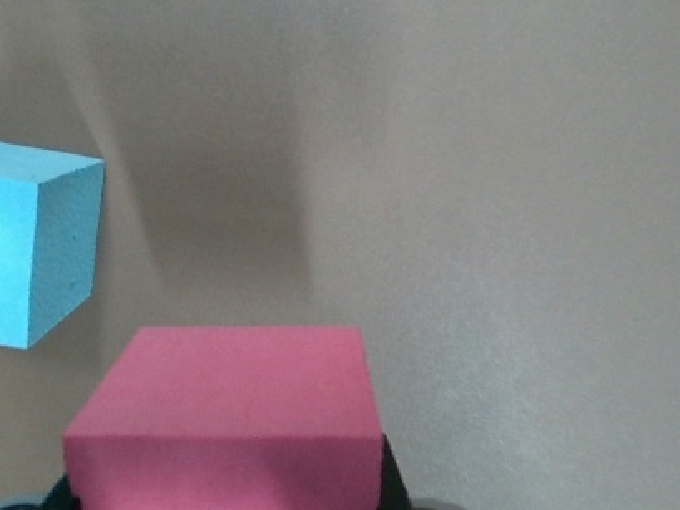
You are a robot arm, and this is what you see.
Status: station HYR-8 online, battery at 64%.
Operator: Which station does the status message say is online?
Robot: HYR-8
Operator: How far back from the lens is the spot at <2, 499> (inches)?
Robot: 12 in
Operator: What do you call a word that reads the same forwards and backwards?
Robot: A palindrome
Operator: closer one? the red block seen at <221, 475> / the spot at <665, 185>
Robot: the red block seen at <221, 475>
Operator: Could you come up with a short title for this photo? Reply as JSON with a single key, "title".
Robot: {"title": "Bright Colours on a Plain Grey Surface"}
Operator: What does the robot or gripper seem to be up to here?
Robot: Picking up or placing a block
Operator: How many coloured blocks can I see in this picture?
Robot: Two
